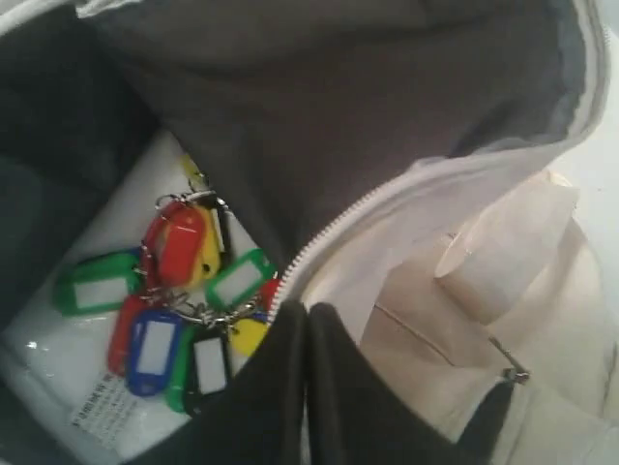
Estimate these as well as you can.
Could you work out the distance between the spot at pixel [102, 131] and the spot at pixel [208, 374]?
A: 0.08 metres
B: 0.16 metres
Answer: B: 0.16 metres
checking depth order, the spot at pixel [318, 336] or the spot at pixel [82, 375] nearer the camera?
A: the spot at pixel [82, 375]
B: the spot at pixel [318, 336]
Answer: B: the spot at pixel [318, 336]
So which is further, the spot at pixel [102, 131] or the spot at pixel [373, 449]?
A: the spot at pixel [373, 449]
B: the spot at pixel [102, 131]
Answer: B: the spot at pixel [102, 131]
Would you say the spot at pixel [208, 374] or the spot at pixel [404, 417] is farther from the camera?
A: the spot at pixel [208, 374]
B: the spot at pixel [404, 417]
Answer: A: the spot at pixel [208, 374]
